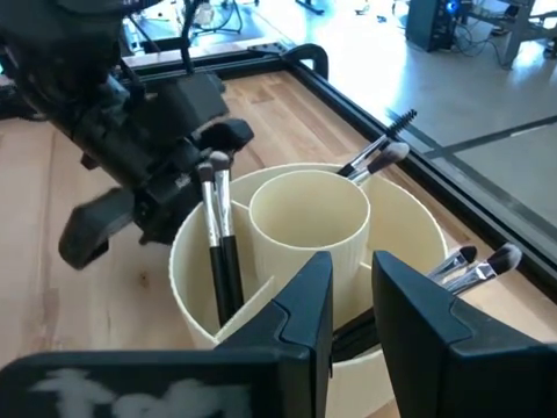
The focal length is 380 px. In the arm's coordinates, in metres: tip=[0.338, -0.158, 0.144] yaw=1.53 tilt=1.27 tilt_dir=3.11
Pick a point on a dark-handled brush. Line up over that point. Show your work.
Dark-handled brush: at (221, 160)
Where the gripper would land: below the image
Error right in the image ~ -0.075 m
Error up in the image ~ 0.129 m
Image right, in the arm's axes = (cos(yaw), sin(yaw)) = (cos(1.53), sin(1.53)) = (0.041, 0.999)
Image up, in the arm's axes = (-sin(yaw), cos(yaw)) = (-0.999, 0.041)
Move = error right * image right + error up * image up = -0.075 * (0.041, 0.999) + 0.129 * (-0.999, 0.041) = (-0.132, -0.070) m
New position = tip + move = (0.338, -0.158) + (-0.132, -0.070) = (0.206, -0.228) m
Distance to move = sqrt((-0.132)**2 + (-0.070)**2) = 0.149 m
Lined up before moving (within 0.02 m)? 0.149 >= 0.02, so no
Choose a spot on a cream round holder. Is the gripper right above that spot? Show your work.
Cream round holder: at (406, 233)
Where the gripper would land: below the image
Error right in the image ~ 0.040 m
Error up in the image ~ 0.101 m
Image right, in the arm's axes = (cos(yaw), sin(yaw)) = (cos(1.53), sin(1.53)) = (0.041, 0.999)
Image up, in the arm's axes = (-sin(yaw), cos(yaw)) = (-0.999, 0.041)
Move = error right * image right + error up * image up = 0.040 * (0.041, 0.999) + 0.101 * (-0.999, 0.041) = (-0.099, 0.044) m
New position = tip + move = (0.338, -0.158) + (-0.099, 0.044) = (0.239, -0.114) m
Distance to move = sqrt((-0.099)**2 + 0.044**2) = 0.108 m
Lined up (within 0.02 m)? 0.108 >= 0.02, so no
